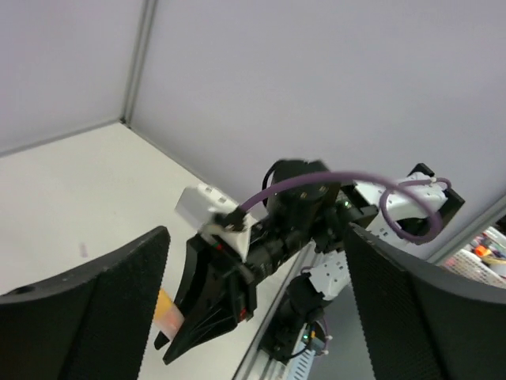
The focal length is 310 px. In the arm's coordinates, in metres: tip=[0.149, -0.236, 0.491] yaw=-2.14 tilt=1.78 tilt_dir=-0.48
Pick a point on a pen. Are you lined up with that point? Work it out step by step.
Pen: pixel (168, 310)
Where the gripper would land, going straight down: below the picture
Gap right in the picture: about -0.011 m
Gap up in the picture: about 0.056 m
Picture right, in the arm's axes = (cos(yaw), sin(yaw)) = (cos(-2.14), sin(-2.14)) = (-0.539, -0.842)
Picture up, in the arm's axes = (-sin(yaw), cos(yaw)) = (0.842, -0.539)
Move = gap right * picture right + gap up * picture up = -0.011 * (-0.539, -0.842) + 0.056 * (0.842, -0.539) = (0.053, -0.021) m
Target = tip + move = (0.149, -0.236) + (0.053, -0.021) = (0.202, -0.257) m
Length of the move = sqrt(0.053^2 + (-0.021)^2) = 0.057 m
Lined up (within 0.02 m)? 0.057 >= 0.02, so no
